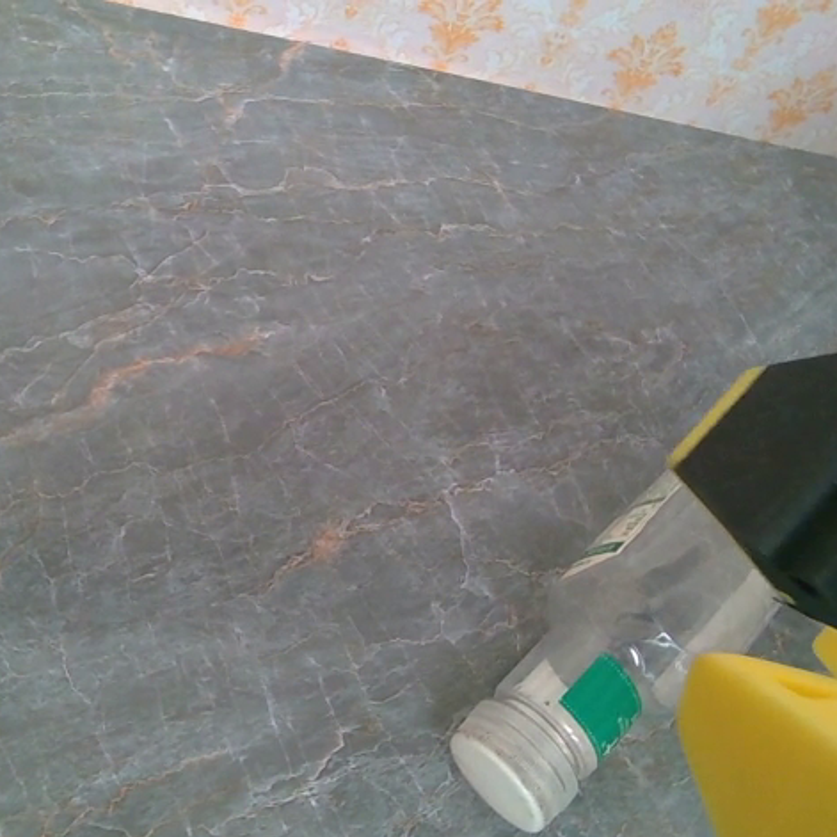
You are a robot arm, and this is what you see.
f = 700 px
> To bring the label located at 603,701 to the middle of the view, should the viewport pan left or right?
right
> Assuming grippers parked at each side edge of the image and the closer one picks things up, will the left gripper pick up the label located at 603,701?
no
